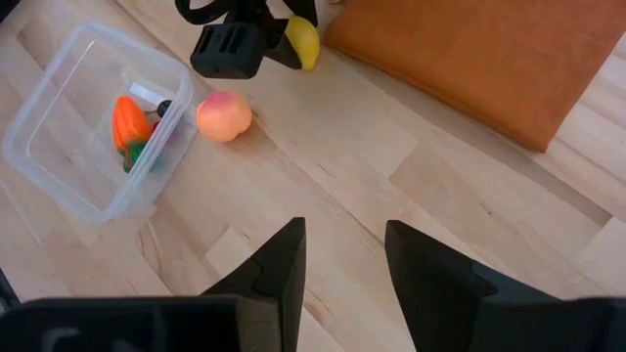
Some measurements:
what is distance between pixel [111, 60] and the lemon seen at [304, 41]
(in centimeters)
=> The segment joining pixel [111, 60] and the lemon seen at [304, 41] has a length of 26.2 cm.
Is it more than 20 cm from the camera to pixel [110, 175]?
=> Yes
the camera and pixel [111, 60] less than 30 cm apart?
=> No
how far away is pixel [449, 234] from the peach-pink ball seen at [224, 115]
(in centimeters)
=> The actual distance between the peach-pink ball seen at [224, 115] and pixel [449, 234] is close to 23.3 cm.
How far does pixel [110, 175] sit from pixel [62, 231]? (in centimeters)
=> Taking depth into account, pixel [62, 231] and pixel [110, 175] are 8.9 cm apart.
Which of pixel [449, 234] and pixel [99, 151] is the camera farther from?
=> Of pixel [449, 234] and pixel [99, 151], the camera is farther from pixel [99, 151].
